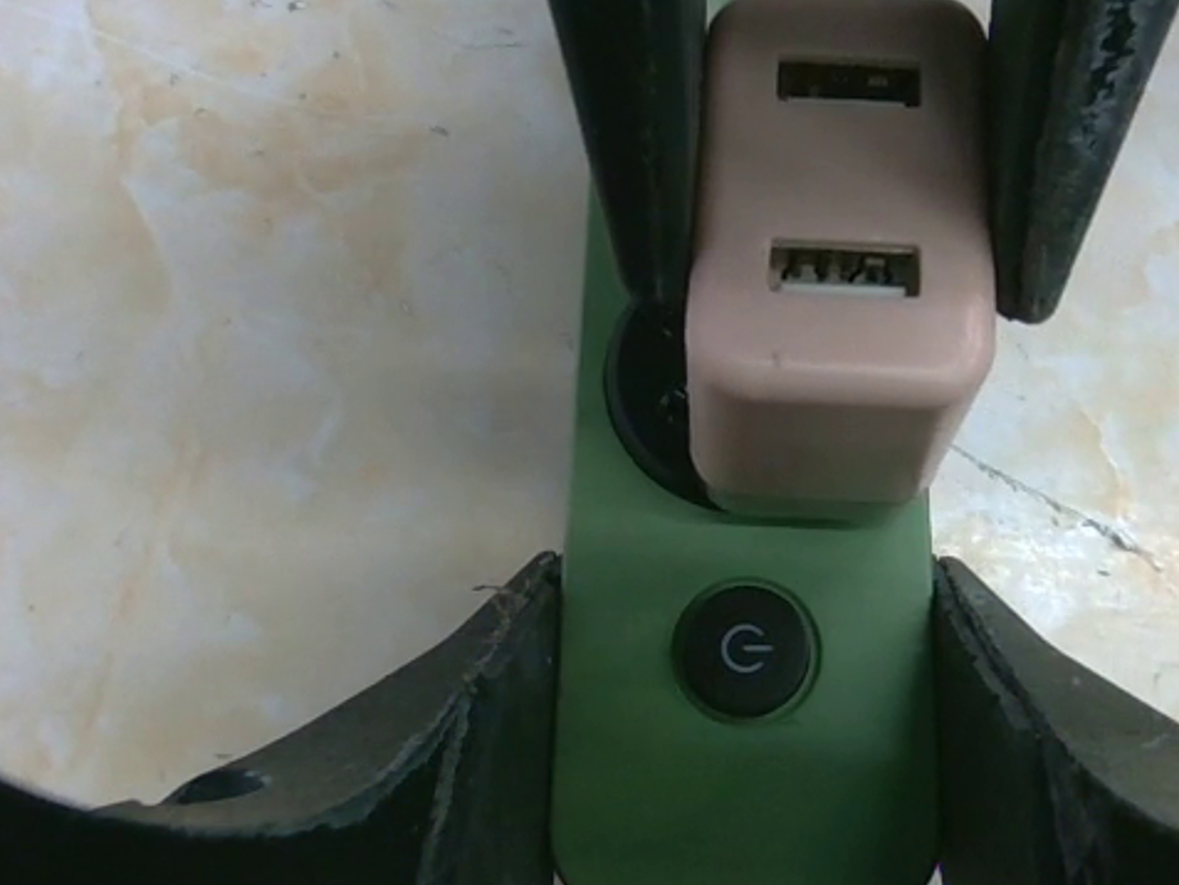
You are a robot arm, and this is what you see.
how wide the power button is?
1.6cm
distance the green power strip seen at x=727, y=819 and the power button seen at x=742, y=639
2.0cm
